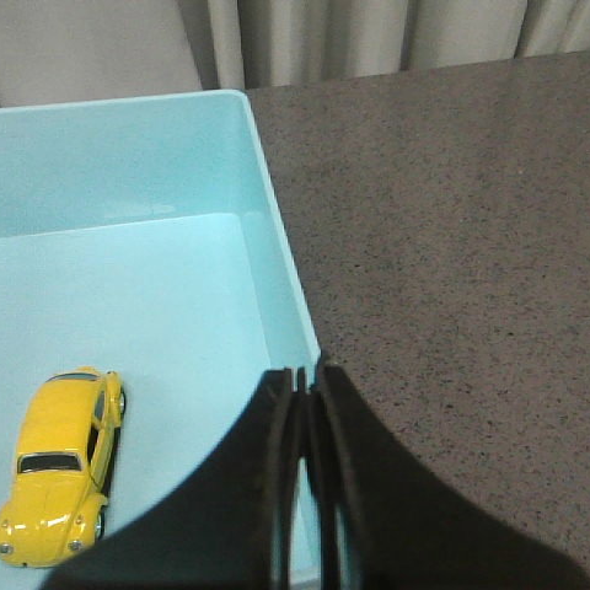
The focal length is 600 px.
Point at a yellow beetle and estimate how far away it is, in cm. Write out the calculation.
Pixel: (51, 519)
Endpoints: (41, 565), (80, 367)
Size in the image = √((80 − 41)² + (565 − 367)²) = 202 px
Real size ≈ 9.5 cm
Distance = focal length × real size ÷ size in the image = 600 × 9.5 ÷ 202 = 28.2 cm
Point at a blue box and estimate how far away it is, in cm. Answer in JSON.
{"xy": [106, 234], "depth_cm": 44.7}
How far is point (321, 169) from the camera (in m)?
0.521
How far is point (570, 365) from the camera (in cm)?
37.6
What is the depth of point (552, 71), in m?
0.647
